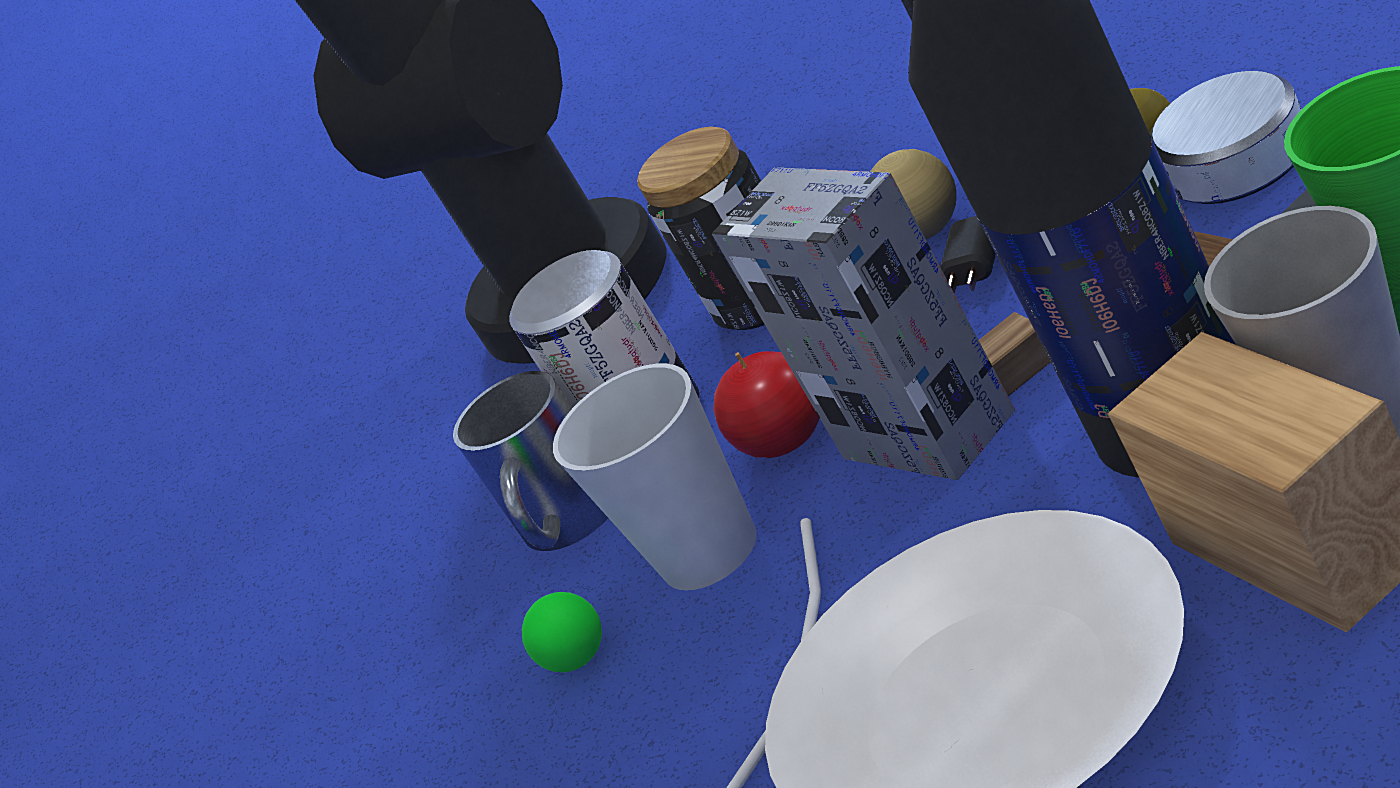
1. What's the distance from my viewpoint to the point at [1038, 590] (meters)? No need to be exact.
1.1m
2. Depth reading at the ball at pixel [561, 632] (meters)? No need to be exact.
1.2m
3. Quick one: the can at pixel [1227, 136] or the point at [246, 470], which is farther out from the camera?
The point at [246, 470]
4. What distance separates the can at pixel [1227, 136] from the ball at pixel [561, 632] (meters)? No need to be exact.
0.5m
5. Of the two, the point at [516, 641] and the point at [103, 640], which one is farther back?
The point at [103, 640]
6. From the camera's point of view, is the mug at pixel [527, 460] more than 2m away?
Nope
